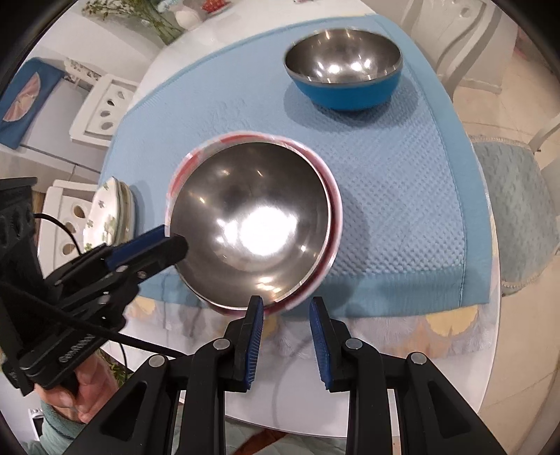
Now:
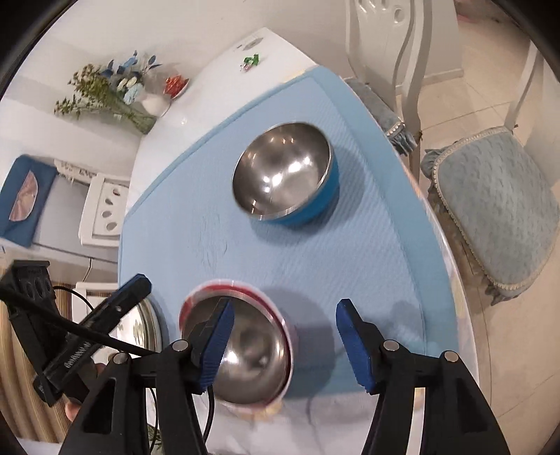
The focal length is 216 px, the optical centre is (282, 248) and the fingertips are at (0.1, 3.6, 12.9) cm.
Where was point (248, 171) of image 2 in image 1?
[304, 53]
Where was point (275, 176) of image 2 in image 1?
[332, 66]
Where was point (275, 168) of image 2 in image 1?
[335, 60]
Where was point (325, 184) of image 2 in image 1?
[386, 79]
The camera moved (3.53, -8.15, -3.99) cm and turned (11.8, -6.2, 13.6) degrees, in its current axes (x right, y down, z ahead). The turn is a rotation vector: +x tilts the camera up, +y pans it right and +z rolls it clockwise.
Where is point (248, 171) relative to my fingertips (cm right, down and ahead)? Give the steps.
In image 1: (304, 53)
Lens distortion: too large to triangulate
Depth by eye ~ 23.5 cm
Right of the camera ~ -3.9 cm
Down from the camera ~ -8.8 cm
From the fingertips = (right, down, depth) - fingertips = (-3.9, -8.8, 23.5) - (0.1, 3.6, 12.9) = (-4.0, -12.4, 10.6) cm
If I closed now, would that point be between the fingertips? no
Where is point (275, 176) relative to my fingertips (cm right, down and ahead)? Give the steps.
In image 1: (332, 66)
Lens distortion: too large to triangulate
Depth by eye ~ 24.0 cm
Right of the camera ~ -0.8 cm
Down from the camera ~ -8.3 cm
From the fingertips = (right, down, depth) - fingertips = (-0.8, -8.3, 24.0) - (0.1, 3.6, 12.9) = (-0.9, -11.9, 11.1) cm
If I closed now, would that point be between the fingertips? no
